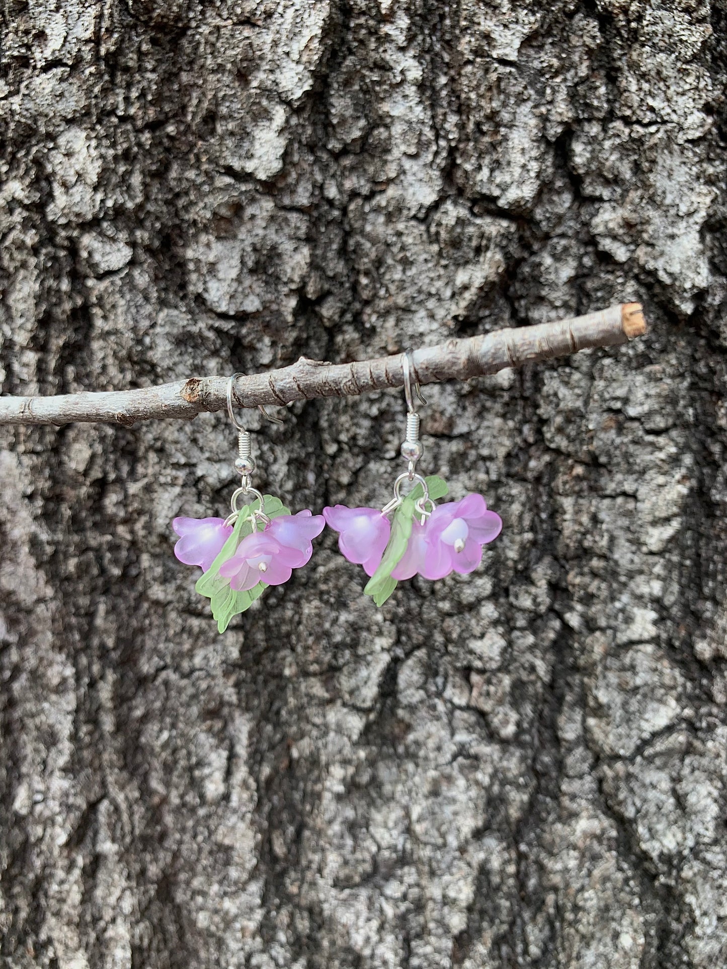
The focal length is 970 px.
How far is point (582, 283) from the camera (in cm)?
20.0
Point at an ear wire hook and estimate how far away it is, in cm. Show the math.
Location: (412, 422)
Opposite edges: (408, 350), (425, 497)
Span in the image = √((425 - 408)² + (497 - 350)²) = 148 px
True span ≈ 2.7 cm
Depth = focal length · true span / span in the image = 970 · 2.7 / 148 = 17.7 cm
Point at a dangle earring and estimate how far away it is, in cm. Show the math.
Location: (245, 538)
Opposite edges: (224, 631), (264, 410)
Span in the image = √((264 - 224)² + (631 - 410)²) = 225 px
True span ≈ 4.3 cm
Depth = focal length · true span / span in the image = 970 · 4.3 / 225 = 18.5 cm
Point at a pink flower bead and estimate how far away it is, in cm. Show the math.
Location: (459, 536)
Opposite edges: (424, 578), (484, 499)
Span in the image = √((484 - 424)² + (578 - 499)²) = 99 px
True span ≈ 1.8 cm
Depth = focal length · true span / span in the image = 970 · 1.8 / 99 = 17.6 cm
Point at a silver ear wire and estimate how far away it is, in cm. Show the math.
Location: (242, 462)
Opposite edges: (235, 373), (258, 520)
Span in the image = √((258 - 235)² + (520 - 373)²) = 149 px
True span ≈ 2.9 cm
Depth = focal length · true span / span in the image = 970 · 2.9 / 149 = 18.9 cm
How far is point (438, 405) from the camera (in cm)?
20.9
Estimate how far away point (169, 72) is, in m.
0.196
